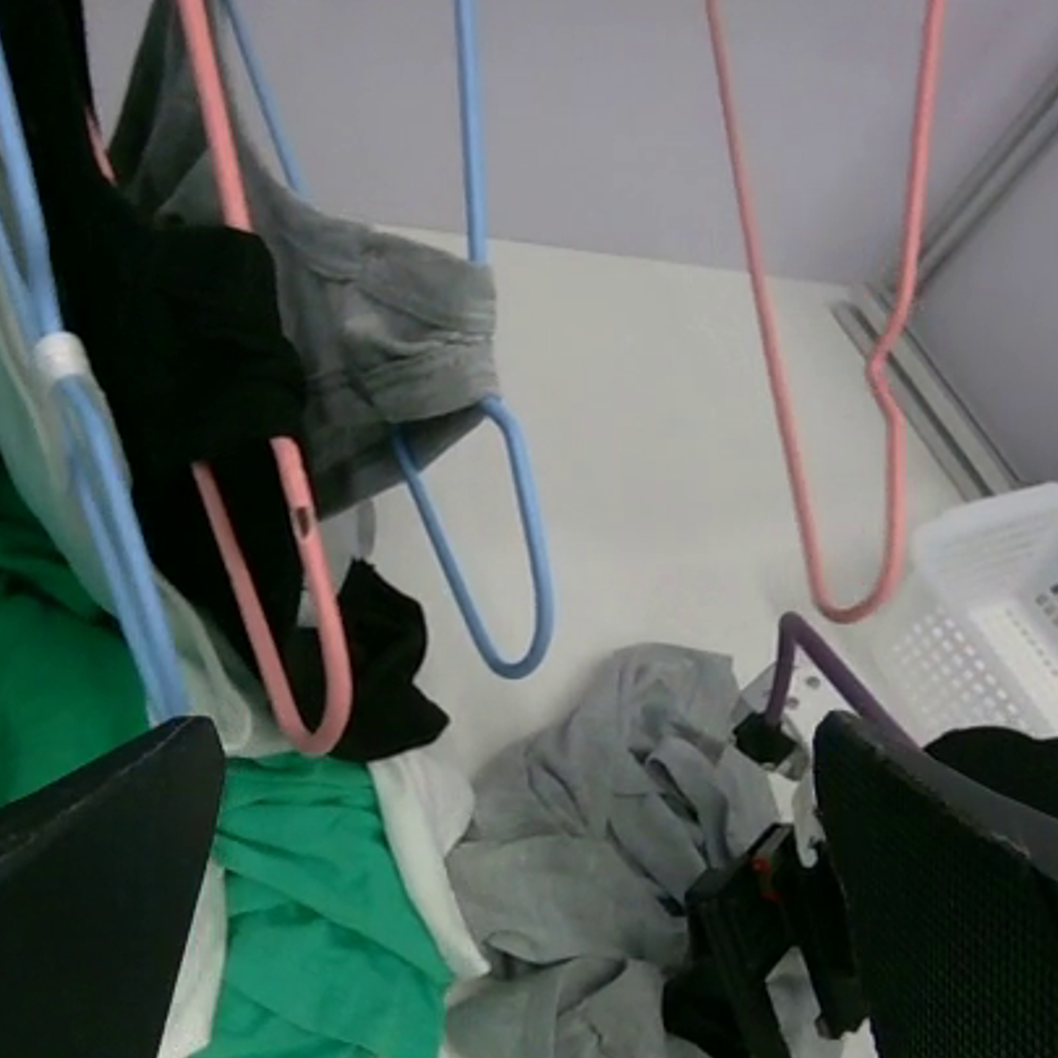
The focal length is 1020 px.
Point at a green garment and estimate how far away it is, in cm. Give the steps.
Pixel: (335, 983)
Endpoints: (228, 930), (433, 950)
Size in the image = √((433 - 228)² + (950 - 930)²) = 206 px
Physical size ≈ 8.7 cm
Depth = focal length · physical size / size in the image = 1020 · 8.7 / 206 = 43.1 cm
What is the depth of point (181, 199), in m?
0.33
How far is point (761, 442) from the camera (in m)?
0.81
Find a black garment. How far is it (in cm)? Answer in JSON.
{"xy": [171, 306], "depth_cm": 21.2}
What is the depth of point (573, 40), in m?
0.70
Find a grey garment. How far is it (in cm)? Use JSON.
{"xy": [625, 800], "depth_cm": 55.7}
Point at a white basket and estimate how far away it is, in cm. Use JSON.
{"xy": [1048, 620], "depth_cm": 80.1}
